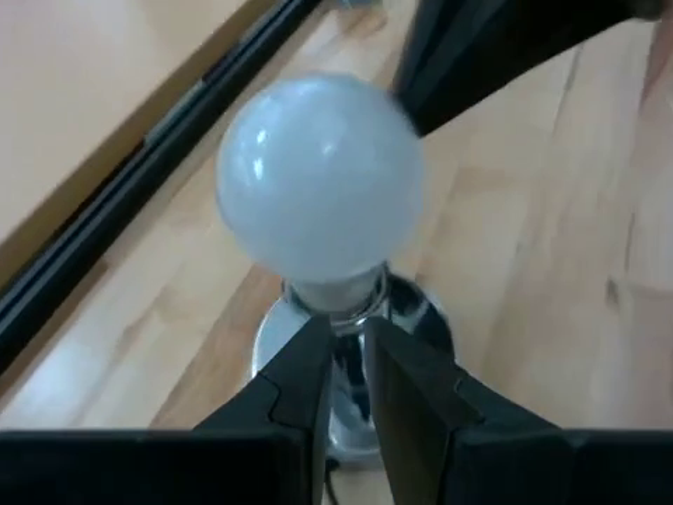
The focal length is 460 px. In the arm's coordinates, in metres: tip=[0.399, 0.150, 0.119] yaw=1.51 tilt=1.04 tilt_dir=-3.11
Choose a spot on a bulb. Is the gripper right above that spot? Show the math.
Bulb: at (321, 177)
Spot straight below the gripper: (374, 468)
Error right in the image ≈ -0.003 m
Error up in the image ≈ 0.029 m
Image right, in the arm's axes = (cos(yaw), sin(yaw)) = (cos(1.51), sin(1.51)) = (0.061, 0.998)
Image up, in the arm's axes = (-sin(yaw), cos(yaw)) = (-0.998, 0.061)
Move = error right · image right + error up · image up = -0.003 · (0.061, 0.998) + 0.029 · (-0.998, 0.061) = (-0.029, -0.001) m
Target = tip + move = (0.399, 0.150) + (-0.029, -0.001) = (0.370, 0.149) m
Distance to move = √((-0.029)² + (-0.001)²) = 0.029 m
Lined up (within 0.02 m)? 0.029 ≥ 0.02, so no
